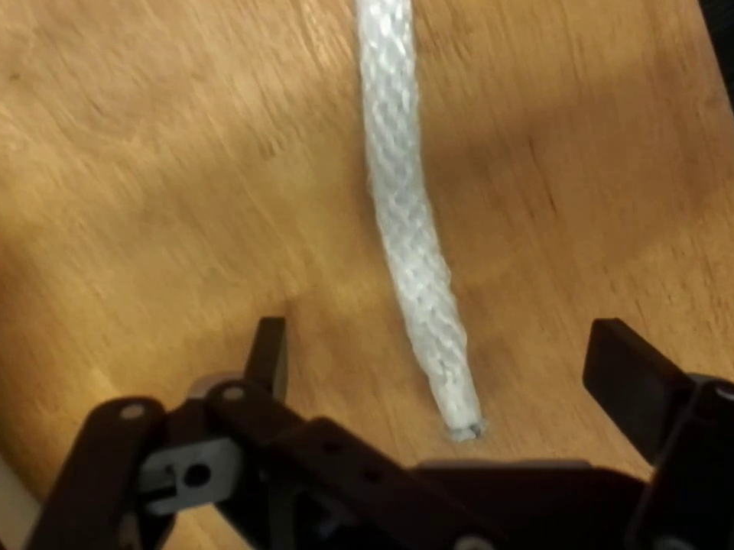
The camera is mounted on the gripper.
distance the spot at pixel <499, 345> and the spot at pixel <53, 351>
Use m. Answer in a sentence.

The distance separating the spot at pixel <499, 345> and the spot at pixel <53, 351> is roughly 0.146 m.

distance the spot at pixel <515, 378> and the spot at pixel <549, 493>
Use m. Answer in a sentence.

The distance separating the spot at pixel <515, 378> and the spot at pixel <549, 493> is roughly 0.110 m.

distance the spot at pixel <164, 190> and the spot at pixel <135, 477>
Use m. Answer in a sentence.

The distance separating the spot at pixel <164, 190> and the spot at pixel <135, 477> is roughly 0.102 m.

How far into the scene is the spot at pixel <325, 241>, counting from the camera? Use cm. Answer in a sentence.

The camera sees the spot at pixel <325, 241> at a depth of 17.9 cm.

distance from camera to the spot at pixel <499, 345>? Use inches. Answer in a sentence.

In this image, the depth of the spot at pixel <499, 345> is roughly 7.7 in.

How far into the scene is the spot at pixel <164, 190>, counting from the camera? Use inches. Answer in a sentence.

The distance from the camera to the spot at pixel <164, 190> is 6.7 in.

